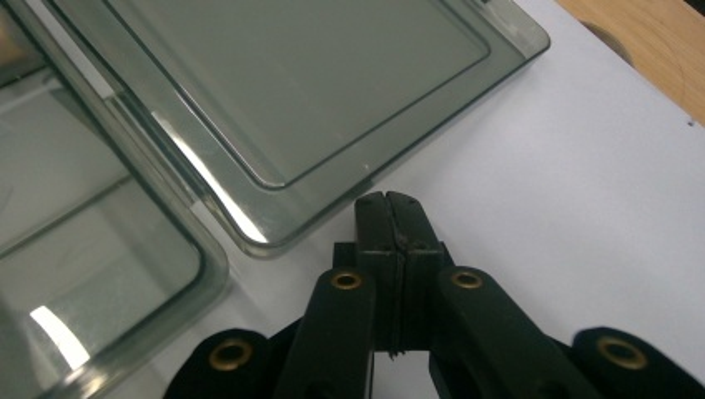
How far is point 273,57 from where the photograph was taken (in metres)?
0.122

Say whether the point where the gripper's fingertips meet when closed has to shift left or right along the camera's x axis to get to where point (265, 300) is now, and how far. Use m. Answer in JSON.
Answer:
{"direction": "left", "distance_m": 0.034}

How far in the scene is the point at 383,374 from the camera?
0.281ft

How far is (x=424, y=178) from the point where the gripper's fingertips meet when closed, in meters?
0.023

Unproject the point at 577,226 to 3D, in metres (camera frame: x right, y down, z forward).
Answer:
(0.078, 0.010, 0.125)

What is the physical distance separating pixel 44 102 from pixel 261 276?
87mm

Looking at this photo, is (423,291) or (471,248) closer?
(423,291)

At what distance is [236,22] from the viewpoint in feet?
0.406

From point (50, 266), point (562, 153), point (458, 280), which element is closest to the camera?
point (458, 280)

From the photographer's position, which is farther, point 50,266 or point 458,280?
point 50,266

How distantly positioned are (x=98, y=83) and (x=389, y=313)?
11.0 cm

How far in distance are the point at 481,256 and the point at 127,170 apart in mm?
112

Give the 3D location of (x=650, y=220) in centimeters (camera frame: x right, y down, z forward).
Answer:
(10.8, 0.8, 13.0)

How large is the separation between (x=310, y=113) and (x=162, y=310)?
0.235 feet

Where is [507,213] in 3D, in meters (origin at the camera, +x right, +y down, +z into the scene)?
(0.053, 0.005, 0.123)

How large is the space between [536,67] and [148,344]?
0.543 ft

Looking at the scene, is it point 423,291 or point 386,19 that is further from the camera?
point 386,19

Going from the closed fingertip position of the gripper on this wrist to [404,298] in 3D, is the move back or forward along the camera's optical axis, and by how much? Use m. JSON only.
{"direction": "back", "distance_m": 0.034}

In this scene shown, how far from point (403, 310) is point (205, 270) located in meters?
0.058

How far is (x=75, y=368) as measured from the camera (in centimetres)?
9.0

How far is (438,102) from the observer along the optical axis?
12.7 cm

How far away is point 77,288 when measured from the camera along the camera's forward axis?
9.6 centimetres

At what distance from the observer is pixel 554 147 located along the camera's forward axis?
134 millimetres

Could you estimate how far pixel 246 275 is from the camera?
0.343ft

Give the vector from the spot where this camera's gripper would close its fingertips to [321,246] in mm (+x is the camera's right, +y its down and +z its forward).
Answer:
(-18, 7, -7)

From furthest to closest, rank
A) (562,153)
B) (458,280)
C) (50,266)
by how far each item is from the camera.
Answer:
1. (562,153)
2. (50,266)
3. (458,280)

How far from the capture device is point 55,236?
99 mm
